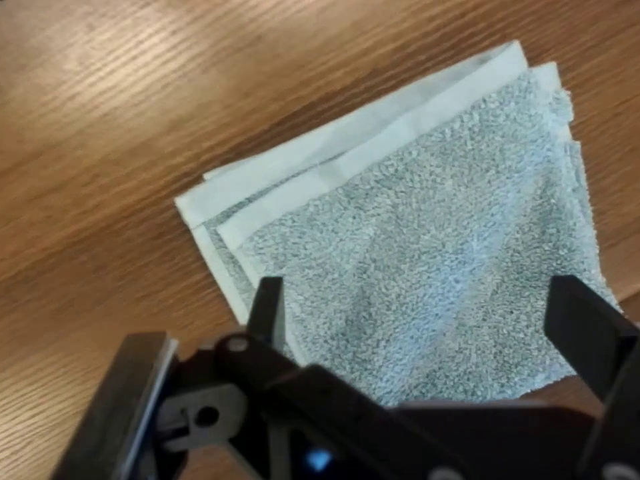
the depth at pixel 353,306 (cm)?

25.0 centimetres

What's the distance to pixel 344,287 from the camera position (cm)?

24.8 centimetres

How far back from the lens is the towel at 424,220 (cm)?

24.1 centimetres

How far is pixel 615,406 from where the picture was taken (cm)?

8.2 centimetres

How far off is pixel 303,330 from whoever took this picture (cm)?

25.2 centimetres

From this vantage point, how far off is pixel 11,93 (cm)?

22.8 centimetres

